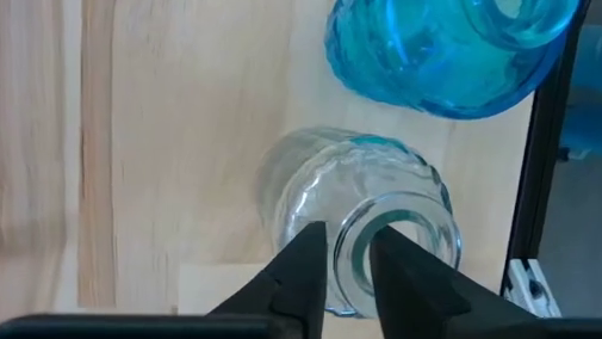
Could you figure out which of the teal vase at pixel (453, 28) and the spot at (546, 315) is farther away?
spot at (546, 315)

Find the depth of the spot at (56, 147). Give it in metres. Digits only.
0.170

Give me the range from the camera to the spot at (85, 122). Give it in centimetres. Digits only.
17.0

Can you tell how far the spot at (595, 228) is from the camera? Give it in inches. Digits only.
49.2

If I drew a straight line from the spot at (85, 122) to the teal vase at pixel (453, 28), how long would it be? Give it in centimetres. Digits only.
15.1

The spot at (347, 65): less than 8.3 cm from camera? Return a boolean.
False

